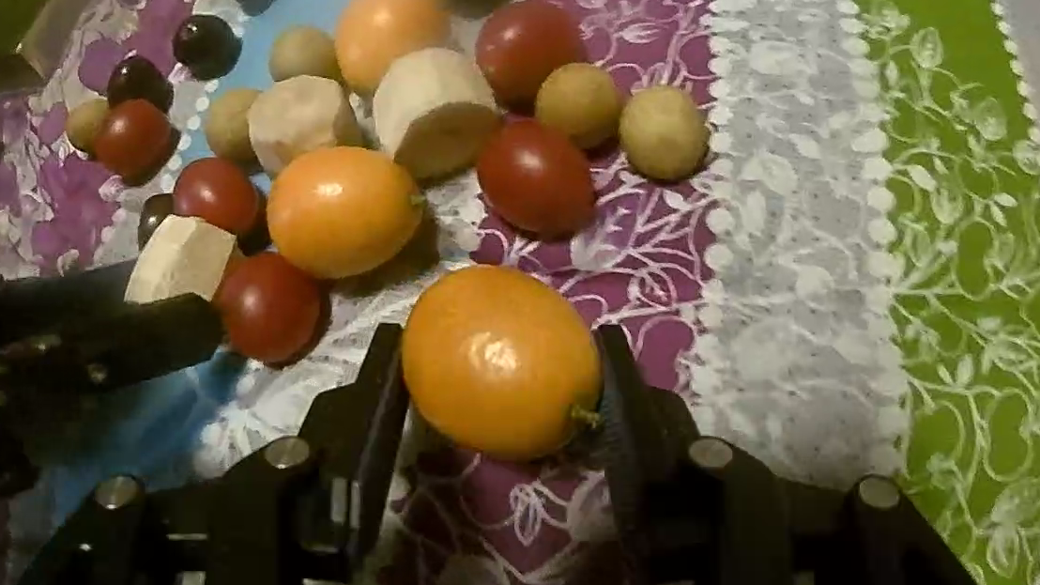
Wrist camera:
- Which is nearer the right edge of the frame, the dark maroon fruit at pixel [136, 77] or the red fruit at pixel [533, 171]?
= the red fruit
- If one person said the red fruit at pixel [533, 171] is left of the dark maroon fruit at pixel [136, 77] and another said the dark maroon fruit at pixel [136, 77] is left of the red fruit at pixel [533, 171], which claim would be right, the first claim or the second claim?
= the second claim
